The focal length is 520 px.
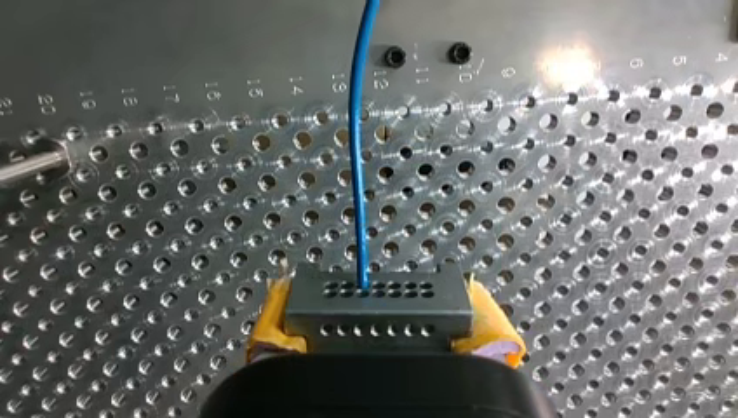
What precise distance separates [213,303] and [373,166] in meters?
0.114

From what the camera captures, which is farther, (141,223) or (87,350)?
(87,350)

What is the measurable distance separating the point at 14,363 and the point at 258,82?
211 mm

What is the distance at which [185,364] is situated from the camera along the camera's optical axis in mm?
297

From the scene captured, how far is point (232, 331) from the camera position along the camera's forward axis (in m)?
0.288

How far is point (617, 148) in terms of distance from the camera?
25.9cm

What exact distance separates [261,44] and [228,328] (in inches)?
5.90

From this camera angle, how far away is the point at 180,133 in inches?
10.06

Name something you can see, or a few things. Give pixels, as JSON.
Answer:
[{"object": "blue cable", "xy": [355, 157]}, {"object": "grey connector", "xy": [378, 302]}]

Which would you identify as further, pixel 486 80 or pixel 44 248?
pixel 44 248

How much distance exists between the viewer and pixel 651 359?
296mm

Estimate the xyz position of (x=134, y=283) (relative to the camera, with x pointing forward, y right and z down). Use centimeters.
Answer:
(27.9, -12.5, 3.1)

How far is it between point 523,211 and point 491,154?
1.37 inches

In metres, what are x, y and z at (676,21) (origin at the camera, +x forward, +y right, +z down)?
(0.242, 0.140, -0.093)

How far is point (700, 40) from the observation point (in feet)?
0.801

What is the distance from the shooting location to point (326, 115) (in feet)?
0.834

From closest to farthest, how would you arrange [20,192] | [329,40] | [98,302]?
[329,40] → [20,192] → [98,302]

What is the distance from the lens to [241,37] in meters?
0.242
